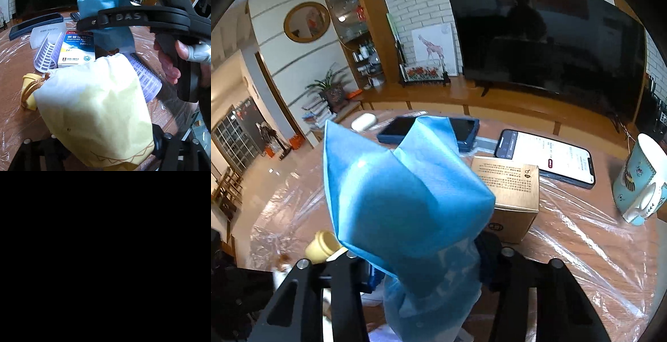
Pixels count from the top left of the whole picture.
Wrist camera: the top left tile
From the lens, the medicine box seen at 76,48 is about 127 millimetres away.
The scene depth at the blue bag seen at 105,6 is 98 millimetres.
The range from the camera to the point at 77,169 is 91 millimetres.
In this photo, of the point at 184,85 and the white ribbed roller seen at 46,56, the one closer to the camera is the point at 184,85.
Between the point at 38,137 and the point at 123,137, the lens is nearest to the point at 123,137.
